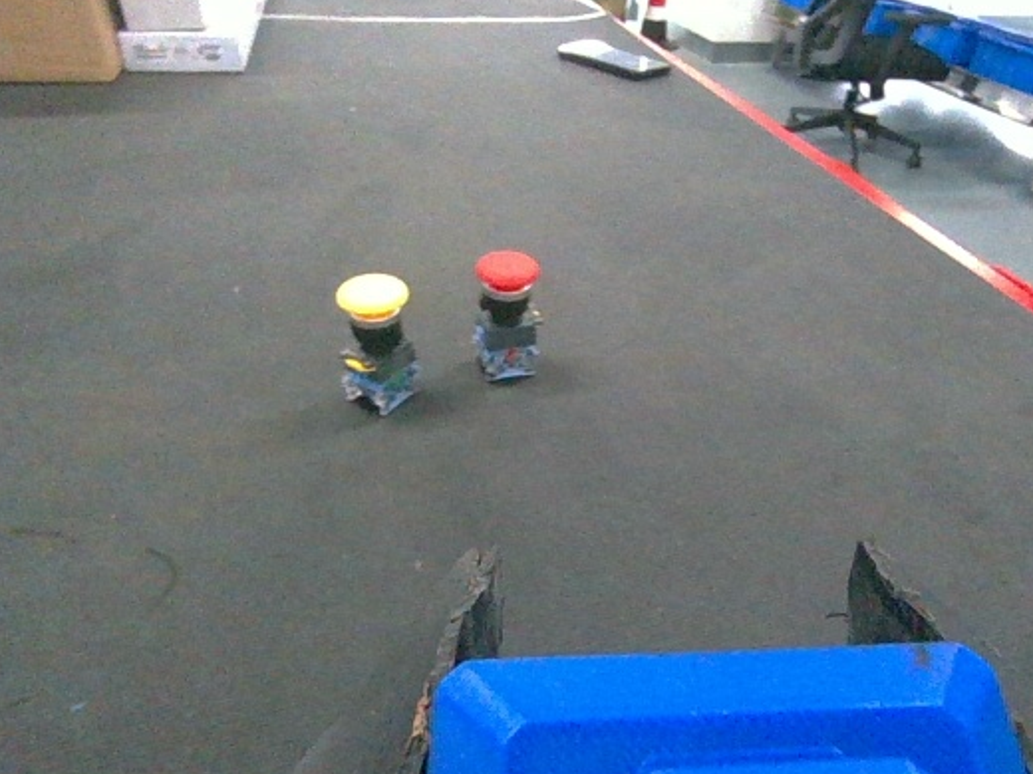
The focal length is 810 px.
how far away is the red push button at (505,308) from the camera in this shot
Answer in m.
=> about 0.496 m
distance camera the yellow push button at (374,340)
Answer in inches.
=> about 18.2 in
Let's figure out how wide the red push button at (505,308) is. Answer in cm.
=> about 3.7 cm
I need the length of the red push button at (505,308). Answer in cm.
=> about 8.5 cm
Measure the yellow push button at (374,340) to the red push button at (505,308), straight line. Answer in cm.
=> about 8.2 cm
